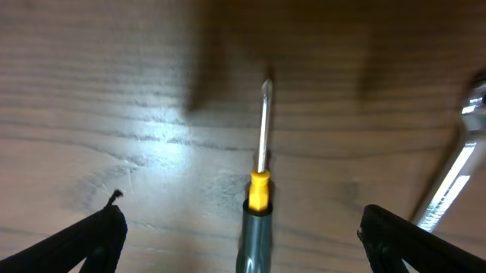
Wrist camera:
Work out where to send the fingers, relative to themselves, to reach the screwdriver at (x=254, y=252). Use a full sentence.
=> To bring the fingertips to the screwdriver at (x=254, y=252), the gripper must move 0.008 meters to the right, 0.057 meters down and 0.035 meters forward.
